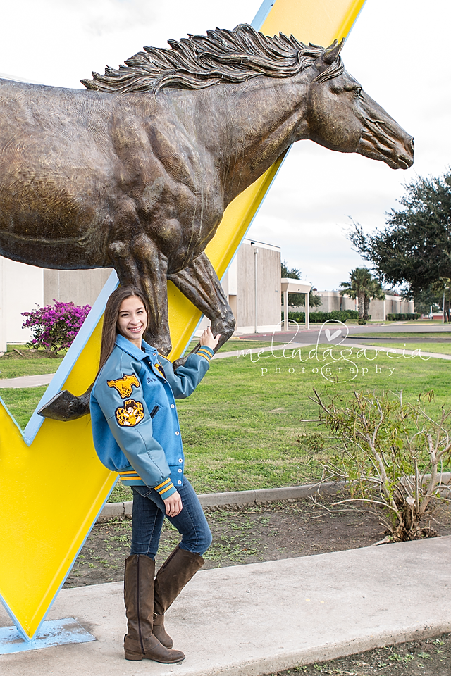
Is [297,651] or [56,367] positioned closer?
[297,651]

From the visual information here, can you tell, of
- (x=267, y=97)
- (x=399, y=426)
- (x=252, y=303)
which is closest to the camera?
(x=267, y=97)

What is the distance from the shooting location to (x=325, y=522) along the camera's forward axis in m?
5.21

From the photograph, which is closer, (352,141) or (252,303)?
(352,141)

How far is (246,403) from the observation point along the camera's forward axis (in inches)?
430

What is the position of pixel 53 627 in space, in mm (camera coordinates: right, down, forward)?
(-837, 1414, 2867)

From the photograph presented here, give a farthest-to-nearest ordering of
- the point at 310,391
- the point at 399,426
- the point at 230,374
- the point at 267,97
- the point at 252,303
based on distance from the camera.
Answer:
the point at 252,303 → the point at 230,374 → the point at 310,391 → the point at 399,426 → the point at 267,97

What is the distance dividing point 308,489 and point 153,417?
12.6 feet

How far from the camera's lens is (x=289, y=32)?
2957 millimetres

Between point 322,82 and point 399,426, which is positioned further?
point 399,426

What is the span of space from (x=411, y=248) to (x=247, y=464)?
28833 millimetres

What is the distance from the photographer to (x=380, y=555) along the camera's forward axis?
402 cm

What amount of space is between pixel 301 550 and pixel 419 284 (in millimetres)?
31399

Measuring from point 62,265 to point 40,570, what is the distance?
1366 mm

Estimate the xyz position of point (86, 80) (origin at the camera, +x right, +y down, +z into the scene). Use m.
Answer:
(-0.55, -1.02, 2.33)

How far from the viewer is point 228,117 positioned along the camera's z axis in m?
2.47

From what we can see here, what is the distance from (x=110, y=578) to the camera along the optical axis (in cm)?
399

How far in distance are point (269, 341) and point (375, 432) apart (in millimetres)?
20517

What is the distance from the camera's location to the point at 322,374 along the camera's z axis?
14.1 metres

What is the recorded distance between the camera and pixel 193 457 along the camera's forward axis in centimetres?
693

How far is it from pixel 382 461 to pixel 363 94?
9.95 ft

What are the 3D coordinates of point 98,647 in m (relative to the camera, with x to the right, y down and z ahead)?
(-0.57, 1.40, 2.65)

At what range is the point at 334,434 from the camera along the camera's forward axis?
598cm
